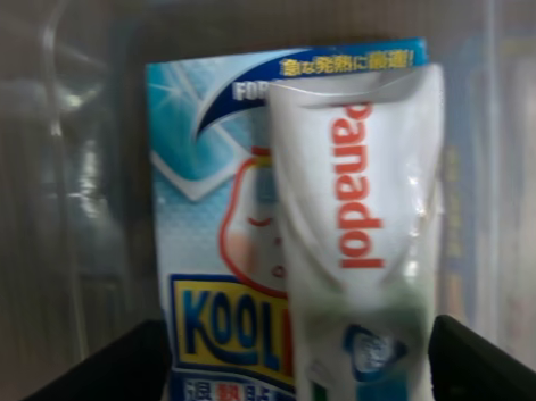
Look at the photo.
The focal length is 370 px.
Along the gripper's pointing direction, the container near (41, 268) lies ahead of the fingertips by 9.2 centimeters.
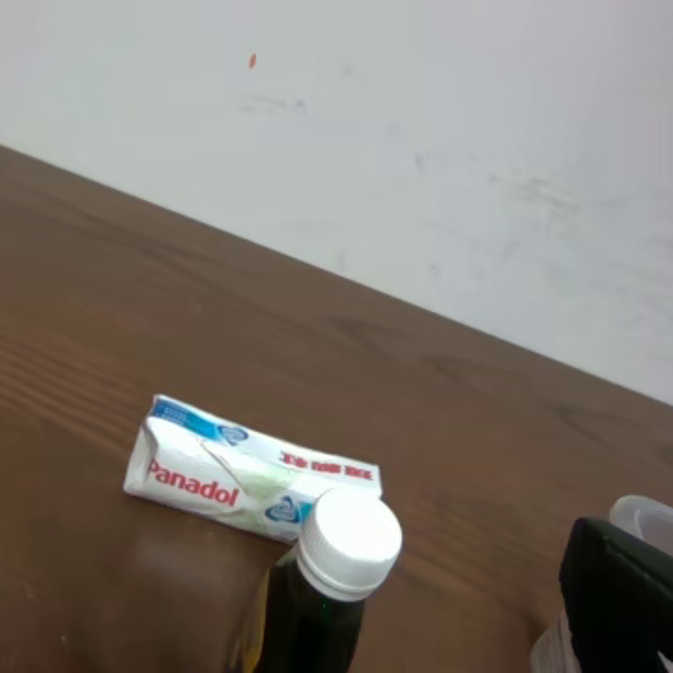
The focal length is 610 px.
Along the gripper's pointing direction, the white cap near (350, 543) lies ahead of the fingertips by 6.6 centimeters.
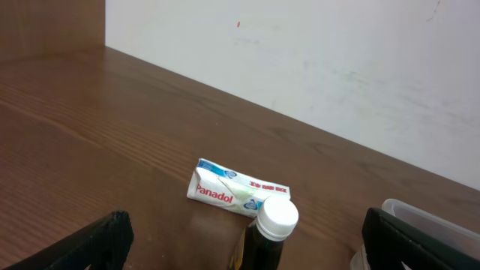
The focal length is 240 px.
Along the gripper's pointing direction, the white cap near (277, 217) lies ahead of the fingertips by 6.6 centimeters.
